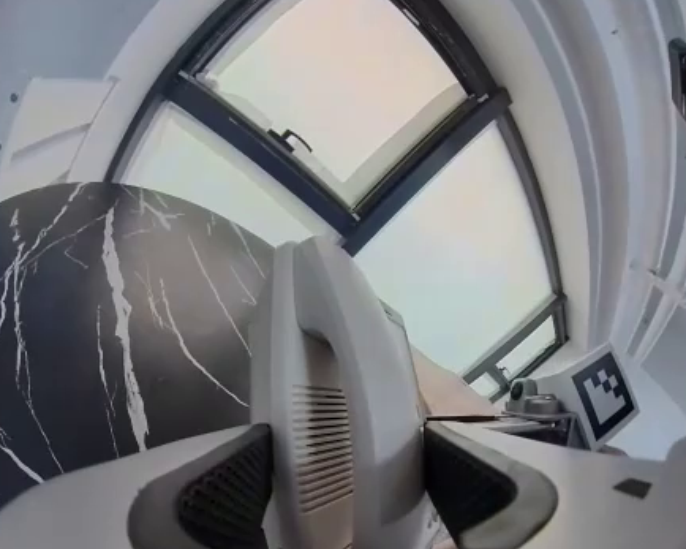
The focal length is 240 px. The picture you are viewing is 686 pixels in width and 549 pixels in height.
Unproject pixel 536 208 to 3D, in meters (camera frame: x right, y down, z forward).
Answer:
(1.112, -0.421, 1.153)

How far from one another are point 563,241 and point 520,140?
2.374 feet

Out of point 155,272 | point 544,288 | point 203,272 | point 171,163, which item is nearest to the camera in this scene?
point 155,272

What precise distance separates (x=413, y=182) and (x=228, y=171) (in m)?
0.71

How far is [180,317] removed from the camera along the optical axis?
0.836 feet

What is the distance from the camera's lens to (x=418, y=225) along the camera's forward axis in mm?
1101

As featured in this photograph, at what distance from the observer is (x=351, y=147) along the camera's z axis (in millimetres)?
915

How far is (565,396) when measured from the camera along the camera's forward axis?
0.13 m

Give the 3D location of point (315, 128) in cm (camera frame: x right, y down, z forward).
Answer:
(-10.6, -55.6, 85.6)

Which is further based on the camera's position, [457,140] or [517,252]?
[517,252]

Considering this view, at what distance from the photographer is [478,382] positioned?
1.93m

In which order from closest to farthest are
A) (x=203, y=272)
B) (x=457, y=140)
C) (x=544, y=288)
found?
1. (x=203, y=272)
2. (x=457, y=140)
3. (x=544, y=288)

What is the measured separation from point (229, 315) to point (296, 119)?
813mm

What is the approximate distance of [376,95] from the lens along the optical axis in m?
0.83

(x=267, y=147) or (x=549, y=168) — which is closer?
(x=267, y=147)

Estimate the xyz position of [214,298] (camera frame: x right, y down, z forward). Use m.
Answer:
(-0.190, 0.031, 0.329)

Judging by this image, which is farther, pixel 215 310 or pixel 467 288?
pixel 467 288

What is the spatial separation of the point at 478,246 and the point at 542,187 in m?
0.50

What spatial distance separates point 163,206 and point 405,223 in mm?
932

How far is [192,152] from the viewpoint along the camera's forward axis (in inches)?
30.35

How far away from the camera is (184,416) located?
0.551 ft

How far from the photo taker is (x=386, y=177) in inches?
36.97

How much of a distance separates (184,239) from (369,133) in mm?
811
